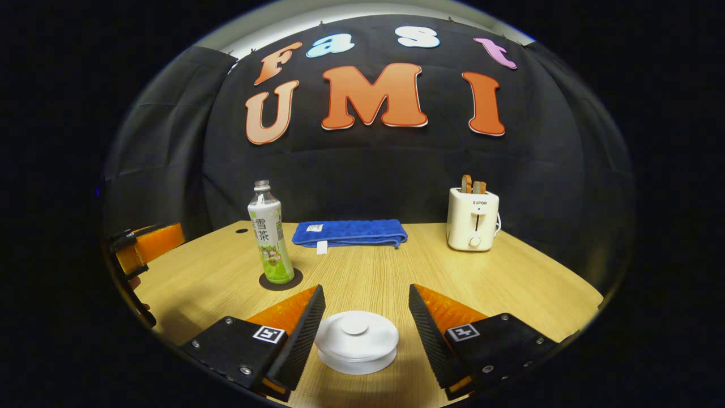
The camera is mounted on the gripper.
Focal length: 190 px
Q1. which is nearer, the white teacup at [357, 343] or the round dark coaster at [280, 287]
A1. The white teacup

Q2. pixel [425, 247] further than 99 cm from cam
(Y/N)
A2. N

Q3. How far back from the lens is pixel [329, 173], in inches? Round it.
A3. Approximately 26 in

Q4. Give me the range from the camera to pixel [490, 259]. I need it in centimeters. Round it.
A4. Approximately 35 cm

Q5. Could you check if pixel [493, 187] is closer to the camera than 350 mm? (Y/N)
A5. N

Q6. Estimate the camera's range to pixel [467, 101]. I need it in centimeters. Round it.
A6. Approximately 48 cm

